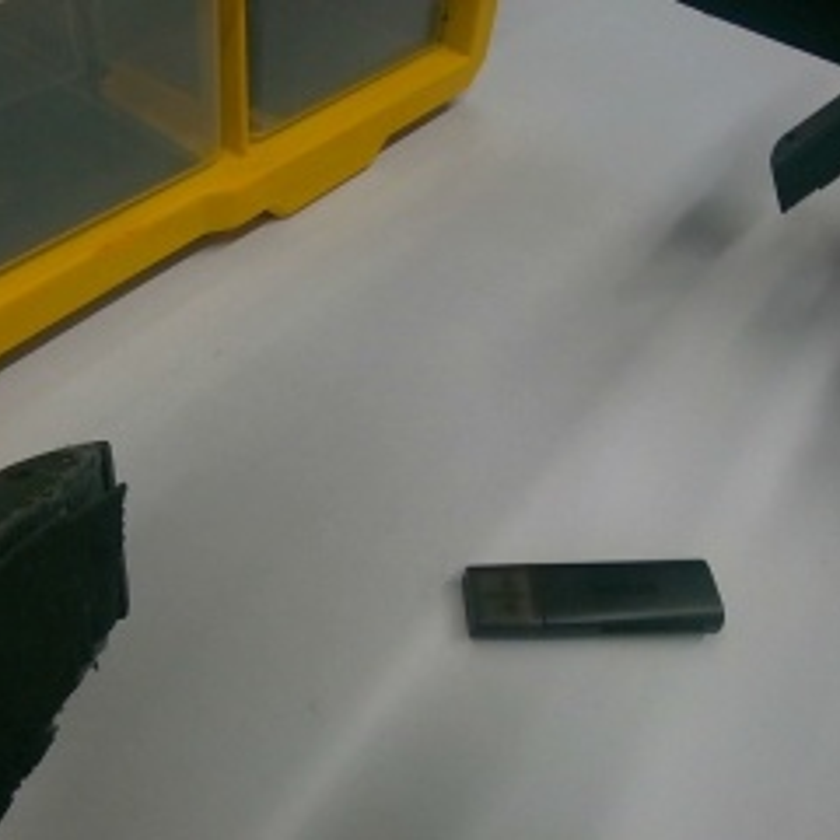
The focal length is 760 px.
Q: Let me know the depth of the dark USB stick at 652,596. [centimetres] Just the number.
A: 18.0
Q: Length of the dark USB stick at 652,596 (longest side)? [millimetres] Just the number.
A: 61
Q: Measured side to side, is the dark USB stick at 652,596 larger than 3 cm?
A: no
